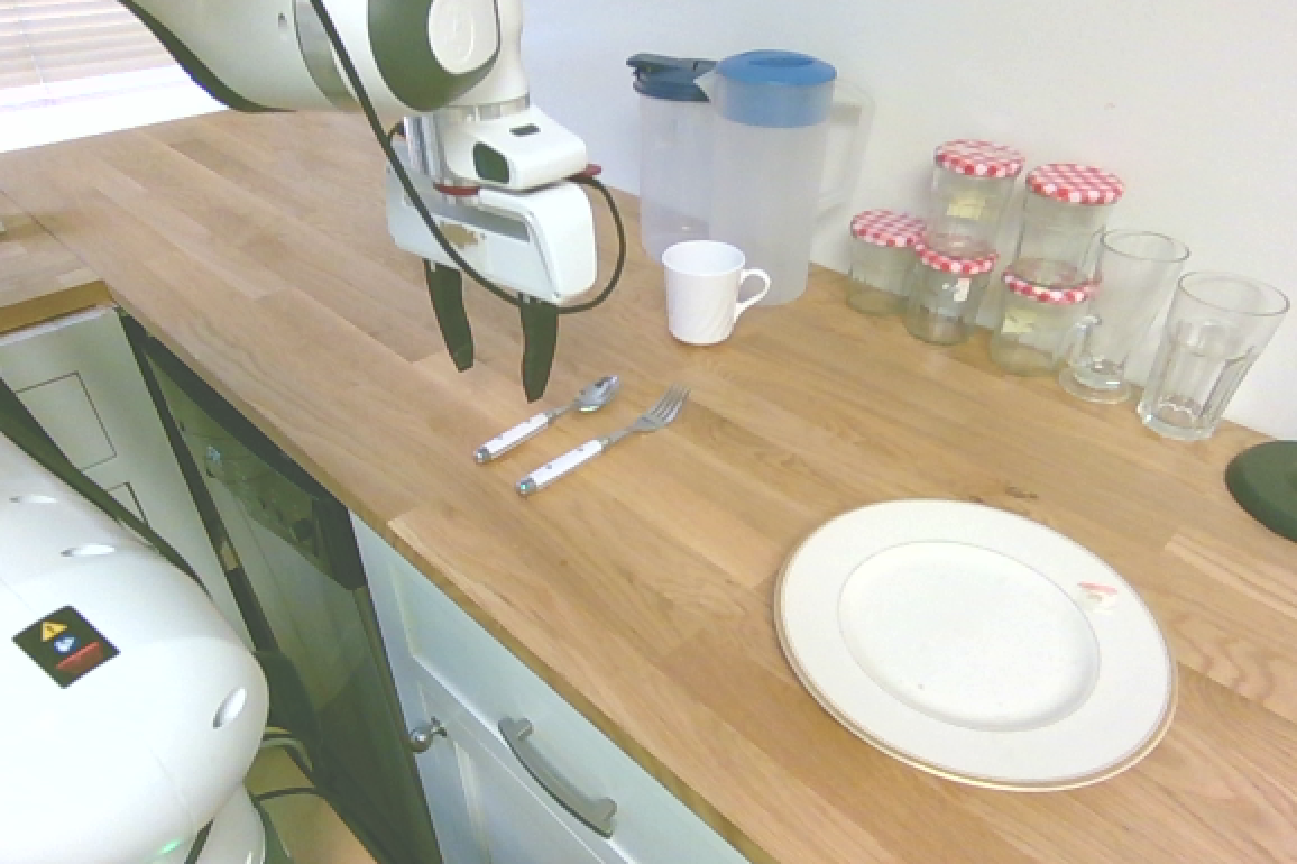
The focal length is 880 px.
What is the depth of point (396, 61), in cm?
46.8
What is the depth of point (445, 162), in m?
0.586
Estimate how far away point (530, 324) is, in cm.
65.2
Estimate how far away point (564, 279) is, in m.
0.600
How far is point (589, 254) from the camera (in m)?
0.611
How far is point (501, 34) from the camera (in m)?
0.529
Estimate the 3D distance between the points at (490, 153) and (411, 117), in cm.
6.7
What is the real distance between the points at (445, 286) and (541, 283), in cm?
12.8
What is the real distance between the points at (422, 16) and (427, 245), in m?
0.231
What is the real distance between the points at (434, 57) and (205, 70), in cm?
14.0
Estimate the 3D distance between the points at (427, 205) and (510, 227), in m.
0.093
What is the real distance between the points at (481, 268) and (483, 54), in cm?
16.5
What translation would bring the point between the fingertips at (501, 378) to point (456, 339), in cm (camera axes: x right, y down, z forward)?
-3.7, -3.2, 0.1
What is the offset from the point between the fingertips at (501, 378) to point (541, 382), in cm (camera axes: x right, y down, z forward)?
3.7, 0.8, -3.2
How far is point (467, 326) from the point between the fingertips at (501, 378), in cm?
5.2
